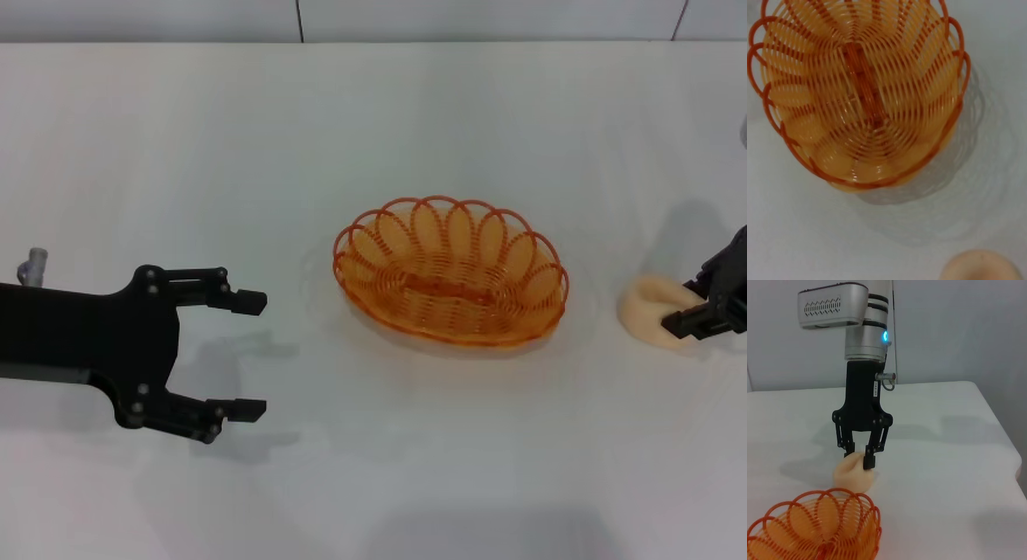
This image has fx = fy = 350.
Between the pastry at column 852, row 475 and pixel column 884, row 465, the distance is 8.9 cm.
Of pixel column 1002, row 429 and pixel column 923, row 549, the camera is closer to pixel column 923, row 549.
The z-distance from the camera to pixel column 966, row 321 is 81.9 cm.
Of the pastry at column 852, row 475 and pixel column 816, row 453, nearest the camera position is the pastry at column 852, row 475.
